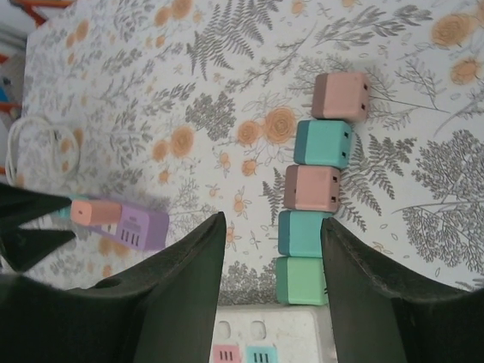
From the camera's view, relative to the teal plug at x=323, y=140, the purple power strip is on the left.
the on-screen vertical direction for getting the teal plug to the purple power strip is down
